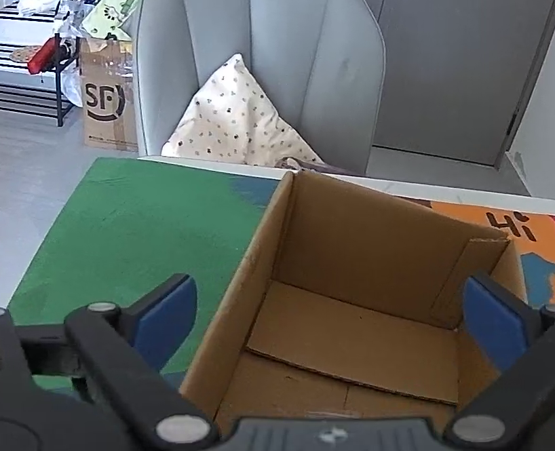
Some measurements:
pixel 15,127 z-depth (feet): 5.8
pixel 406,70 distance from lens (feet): 5.9
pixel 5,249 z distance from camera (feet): 4.3
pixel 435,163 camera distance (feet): 6.5
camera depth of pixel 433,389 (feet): 1.0
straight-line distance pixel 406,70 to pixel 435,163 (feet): 1.4
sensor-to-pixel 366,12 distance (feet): 2.6
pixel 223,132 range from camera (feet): 2.5
